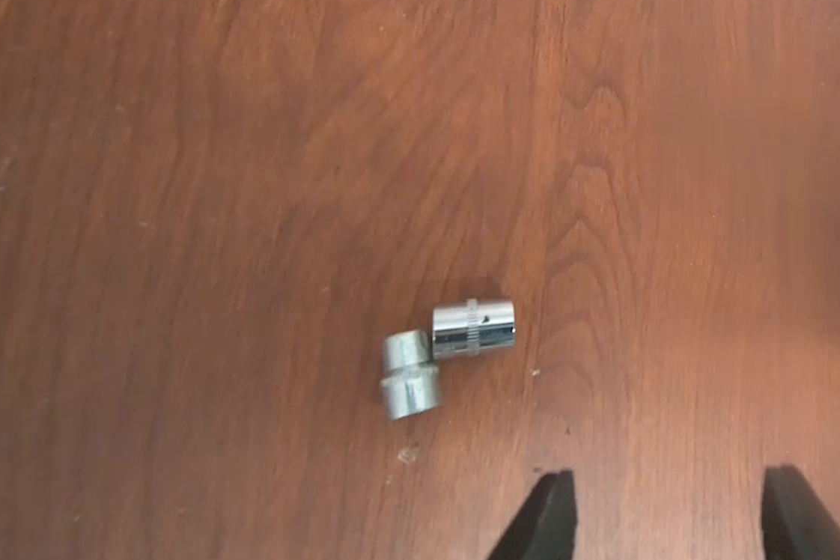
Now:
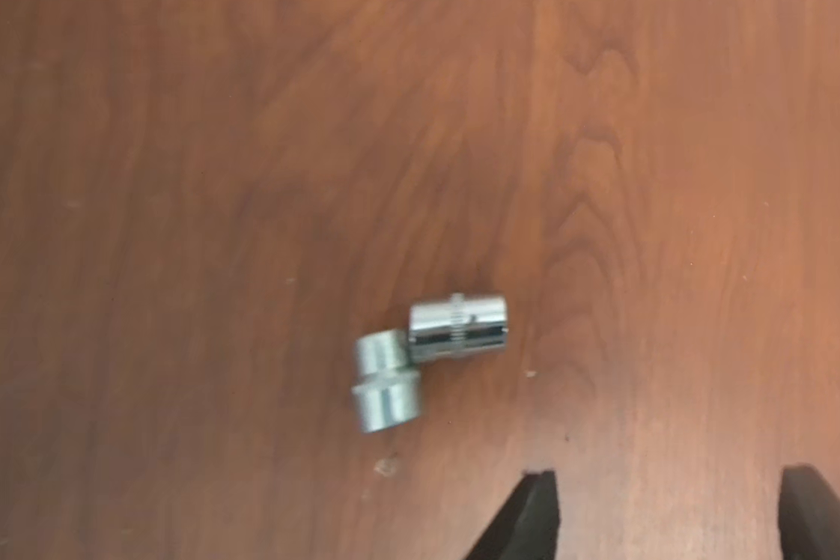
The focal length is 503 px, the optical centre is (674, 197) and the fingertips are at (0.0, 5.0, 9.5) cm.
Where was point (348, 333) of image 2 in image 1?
[376, 334]
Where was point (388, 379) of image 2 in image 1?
[412, 373]
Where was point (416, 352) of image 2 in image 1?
[436, 350]
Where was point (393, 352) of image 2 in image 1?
[415, 350]
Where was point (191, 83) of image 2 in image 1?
[245, 120]
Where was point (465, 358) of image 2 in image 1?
[478, 356]
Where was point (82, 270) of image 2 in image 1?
[151, 280]
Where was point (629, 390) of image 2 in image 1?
[623, 388]
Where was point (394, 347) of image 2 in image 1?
[417, 345]
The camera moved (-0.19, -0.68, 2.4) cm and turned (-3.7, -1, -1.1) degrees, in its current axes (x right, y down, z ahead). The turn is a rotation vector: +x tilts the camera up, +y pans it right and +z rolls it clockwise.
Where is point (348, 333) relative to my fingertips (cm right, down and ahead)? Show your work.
Same point in image 1: (376, 334)
Lens distortion: small
Corrected for the turn = (376, 334) rotated by (3.7, 1, 1.1) degrees = (390, 293)
Disparity in x = 390 - 348 = 42 px
Pixels from centre = 390 - 674 = -284 px
Depth = (focal length * move right - pixels from centre * move ahead) / disparity = (503 * (-0.19) - (-284) * 2.4) / 42 = (-95.57 - (-681.6)) / 42 = 586.03 / 42 = 14.0 cm
Right of the camera: about -9.1 cm
Down from the camera: about 3.5 cm
From the fingertips = (right, down, depth) - fingertips = (-9.1, 3.5, 14.0) - (0.0, 5.0, 9.5) = (-9.1, -1.5, 4.5) cm
Would the fingertips close on that exact spot? no
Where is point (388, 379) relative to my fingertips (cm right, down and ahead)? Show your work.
Same point in image 1: (412, 373)
Lens distortion: small
Corrected for the turn = (412, 373) rotated by (3.7, 1, 1.1) degrees = (425, 331)
Disparity in y = 331 - 379 = -48 px
Pixels from centre = 331 - 197 = 134 px
Depth = (focal length * move down - pixels from centre * move ahead) / disparity = (503 * (-0.68) - 134 * 2.4) / (-48) = (-342.04 - 321.6) / (-48) = -663.64 / (-48) = 13.8 cm
Right of the camera: about -7.8 cm
Down from the camera: about 4.7 cm
From the fingertips = (right, down, depth) - fingertips = (-7.8, 4.7, 13.8) - (0.0, 5.0, 9.5) = (-7.8, -0.3, 4.3) cm
Would the fingertips close on that exact spot? no
